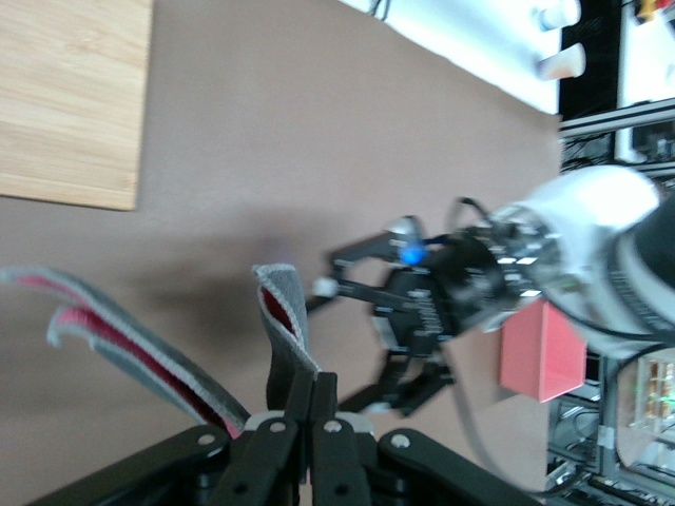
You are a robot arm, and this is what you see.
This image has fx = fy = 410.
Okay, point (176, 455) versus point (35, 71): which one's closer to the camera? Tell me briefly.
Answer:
Point (176, 455) is nearer the lens.
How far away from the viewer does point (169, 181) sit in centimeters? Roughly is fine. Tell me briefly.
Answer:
That's 47 cm.
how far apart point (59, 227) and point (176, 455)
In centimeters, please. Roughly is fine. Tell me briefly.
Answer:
Approximately 39 cm.
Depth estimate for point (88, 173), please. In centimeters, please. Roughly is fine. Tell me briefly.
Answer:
Somewhere near 41 cm.
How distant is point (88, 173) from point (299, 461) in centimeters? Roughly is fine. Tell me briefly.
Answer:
That's roughly 40 cm.
